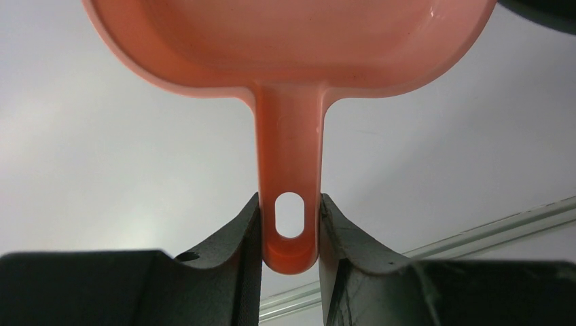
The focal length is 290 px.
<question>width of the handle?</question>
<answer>0.025 m.</answer>
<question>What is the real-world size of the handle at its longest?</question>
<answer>0.080 m.</answer>
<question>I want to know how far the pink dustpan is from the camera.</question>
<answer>0.121 m.</answer>
